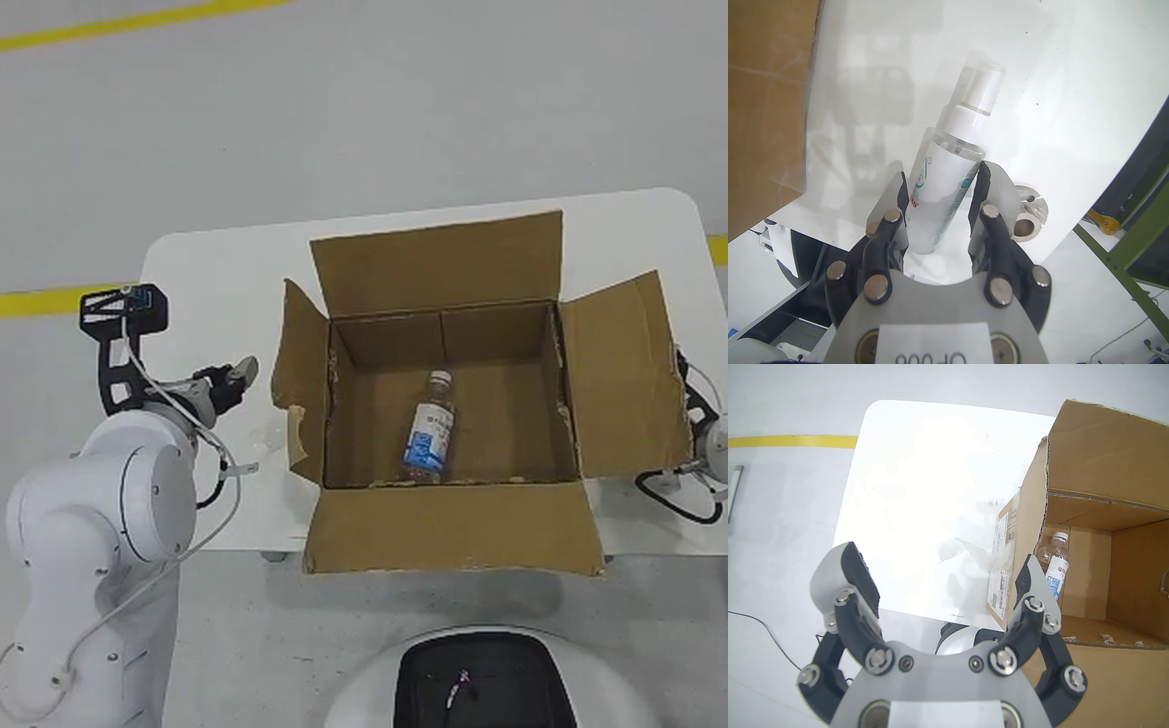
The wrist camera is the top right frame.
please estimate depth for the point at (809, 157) 154 mm
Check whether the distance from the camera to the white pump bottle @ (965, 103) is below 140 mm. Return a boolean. True
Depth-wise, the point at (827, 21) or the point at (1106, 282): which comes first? The point at (827, 21)
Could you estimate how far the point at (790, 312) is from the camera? 551 mm
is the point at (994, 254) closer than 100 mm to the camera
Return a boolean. True
